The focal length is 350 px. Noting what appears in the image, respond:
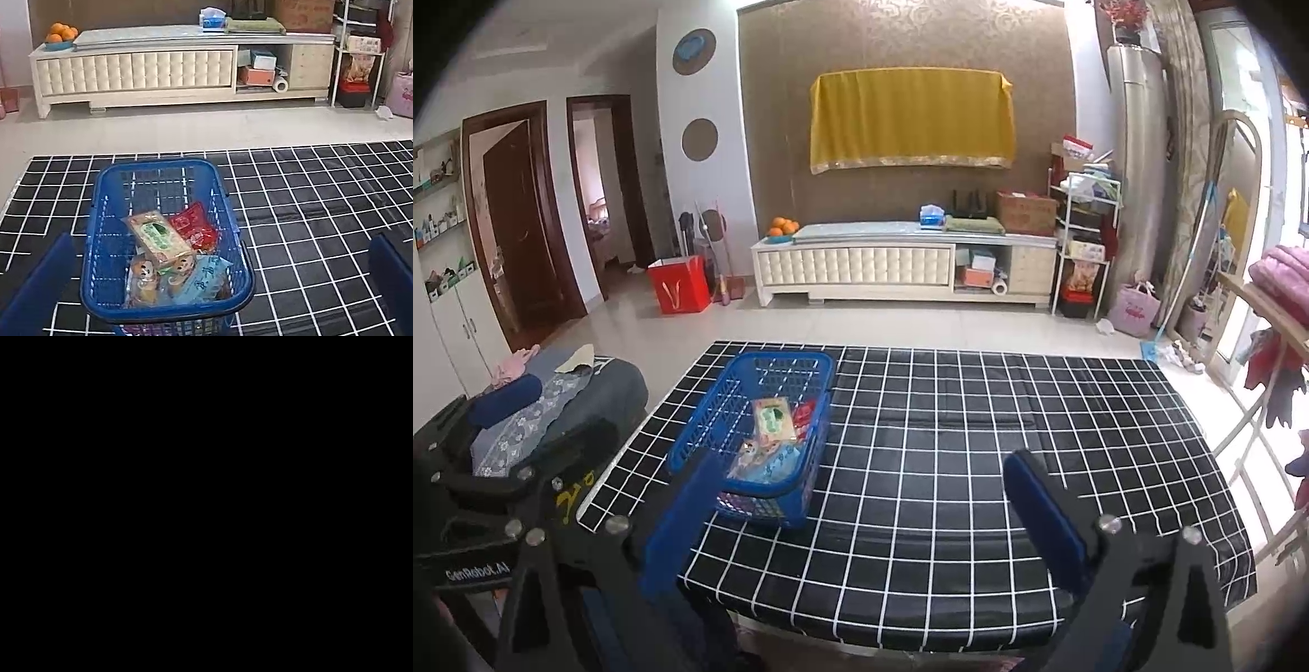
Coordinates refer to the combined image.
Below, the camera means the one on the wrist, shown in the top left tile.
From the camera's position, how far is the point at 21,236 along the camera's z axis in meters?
0.520

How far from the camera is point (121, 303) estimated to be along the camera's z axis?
0.440m

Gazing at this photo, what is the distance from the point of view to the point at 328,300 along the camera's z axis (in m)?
0.435

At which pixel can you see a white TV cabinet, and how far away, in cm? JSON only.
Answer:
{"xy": [181, 73], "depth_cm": 174.6}

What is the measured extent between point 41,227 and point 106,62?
1.301m

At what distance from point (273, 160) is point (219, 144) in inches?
33.69

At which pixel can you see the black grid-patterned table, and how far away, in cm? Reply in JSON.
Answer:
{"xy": [356, 202], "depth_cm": 60.2}

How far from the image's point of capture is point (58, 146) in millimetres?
1544

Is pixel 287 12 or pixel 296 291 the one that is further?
pixel 287 12

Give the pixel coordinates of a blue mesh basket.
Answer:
(159, 180)

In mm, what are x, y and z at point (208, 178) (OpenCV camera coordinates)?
(3, 14, 493)

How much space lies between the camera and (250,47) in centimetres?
176.5

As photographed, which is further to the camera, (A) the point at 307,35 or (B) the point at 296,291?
(A) the point at 307,35

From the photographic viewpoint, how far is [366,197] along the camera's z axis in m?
0.614

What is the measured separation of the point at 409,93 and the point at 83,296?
2003 millimetres

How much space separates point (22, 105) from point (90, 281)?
1.950m

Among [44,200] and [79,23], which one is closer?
[44,200]

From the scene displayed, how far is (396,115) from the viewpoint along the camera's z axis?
182.8cm

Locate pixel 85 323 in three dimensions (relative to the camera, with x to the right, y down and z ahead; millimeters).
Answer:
(-158, 207, 402)

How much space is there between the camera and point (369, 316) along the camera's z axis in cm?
40.4
